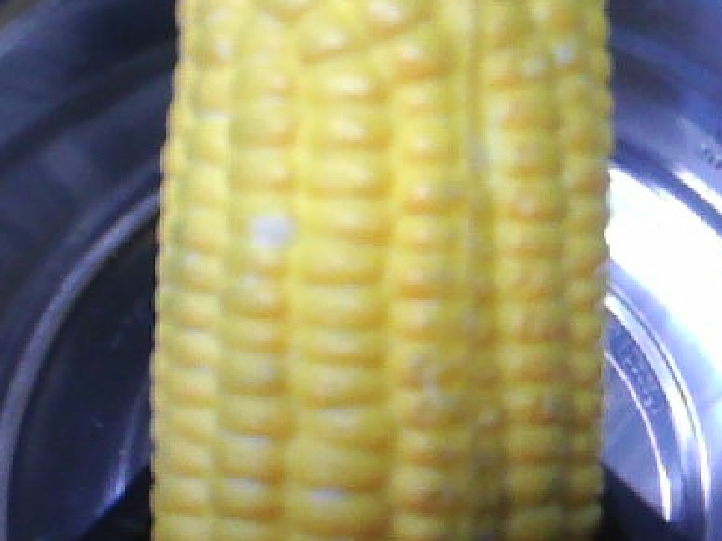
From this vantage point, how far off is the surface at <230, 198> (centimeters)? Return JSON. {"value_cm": 8.1}
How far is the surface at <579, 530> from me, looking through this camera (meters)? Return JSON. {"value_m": 0.088}
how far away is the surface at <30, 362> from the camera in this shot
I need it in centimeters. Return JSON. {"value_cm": 19.4}
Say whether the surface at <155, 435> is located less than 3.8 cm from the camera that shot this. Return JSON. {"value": false}
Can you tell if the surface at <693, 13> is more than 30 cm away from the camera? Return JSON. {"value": false}
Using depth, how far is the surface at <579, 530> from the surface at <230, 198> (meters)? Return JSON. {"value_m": 0.045}
